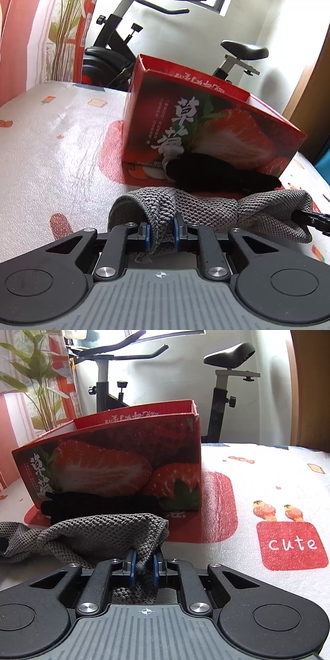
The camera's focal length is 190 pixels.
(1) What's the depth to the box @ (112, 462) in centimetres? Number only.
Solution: 24.0
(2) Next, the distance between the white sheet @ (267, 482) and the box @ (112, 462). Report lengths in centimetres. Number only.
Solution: 26.6
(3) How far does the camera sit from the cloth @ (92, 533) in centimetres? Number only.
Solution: 13.3
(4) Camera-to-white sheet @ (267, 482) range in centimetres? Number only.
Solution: 31.0
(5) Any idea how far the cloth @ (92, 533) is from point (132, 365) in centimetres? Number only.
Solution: 123.3
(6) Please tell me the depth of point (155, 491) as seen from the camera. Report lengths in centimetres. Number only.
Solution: 25.7
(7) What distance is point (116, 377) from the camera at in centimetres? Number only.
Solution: 106.4
